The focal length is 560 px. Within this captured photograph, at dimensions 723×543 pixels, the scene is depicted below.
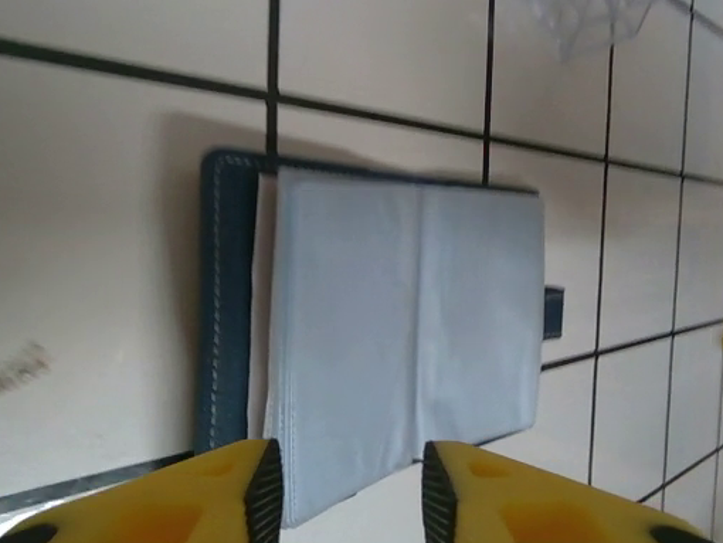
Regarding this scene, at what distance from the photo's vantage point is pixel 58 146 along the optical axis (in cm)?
12.4

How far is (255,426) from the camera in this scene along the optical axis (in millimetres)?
149

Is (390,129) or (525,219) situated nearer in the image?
(390,129)

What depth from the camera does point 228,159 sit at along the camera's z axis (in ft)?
0.46

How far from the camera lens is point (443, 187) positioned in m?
0.19

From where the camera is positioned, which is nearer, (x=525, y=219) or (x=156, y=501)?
(x=156, y=501)

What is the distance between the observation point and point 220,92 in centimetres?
14.8

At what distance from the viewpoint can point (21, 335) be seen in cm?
12.2

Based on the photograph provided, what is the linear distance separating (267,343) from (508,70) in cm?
15.5

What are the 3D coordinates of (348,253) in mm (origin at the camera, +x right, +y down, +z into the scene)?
(-4, -5, 164)

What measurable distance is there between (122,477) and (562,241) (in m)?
0.21

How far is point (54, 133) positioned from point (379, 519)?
16.0 centimetres

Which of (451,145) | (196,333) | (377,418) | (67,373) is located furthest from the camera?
(451,145)

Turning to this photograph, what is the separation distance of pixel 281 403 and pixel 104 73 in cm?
9.4

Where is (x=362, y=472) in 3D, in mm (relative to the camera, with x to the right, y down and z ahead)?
(0, 62, 175)

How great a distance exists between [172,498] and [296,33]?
13.4 centimetres

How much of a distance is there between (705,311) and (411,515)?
297 millimetres

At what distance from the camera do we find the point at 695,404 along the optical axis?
398 mm

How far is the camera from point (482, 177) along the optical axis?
0.22 metres

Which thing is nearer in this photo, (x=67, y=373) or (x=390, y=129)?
(x=67, y=373)

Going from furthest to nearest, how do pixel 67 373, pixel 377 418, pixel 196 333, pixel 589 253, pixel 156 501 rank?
pixel 589 253 > pixel 377 418 > pixel 196 333 > pixel 67 373 > pixel 156 501

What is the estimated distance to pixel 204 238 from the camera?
14.0 cm

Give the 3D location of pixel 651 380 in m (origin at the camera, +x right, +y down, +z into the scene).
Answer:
(0.176, 0.066, 0.344)
